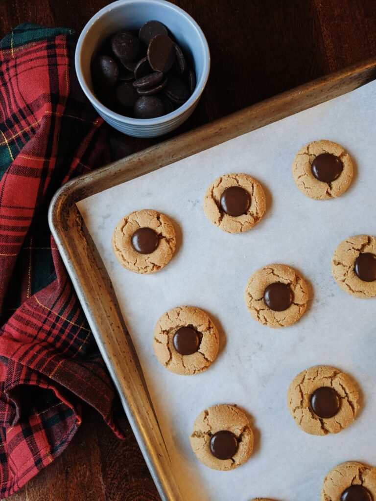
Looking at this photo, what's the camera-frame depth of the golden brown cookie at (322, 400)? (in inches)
19.1

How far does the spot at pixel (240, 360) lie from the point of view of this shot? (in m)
0.500

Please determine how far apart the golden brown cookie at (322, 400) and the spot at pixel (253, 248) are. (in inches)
4.5

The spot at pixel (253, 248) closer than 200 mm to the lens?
no

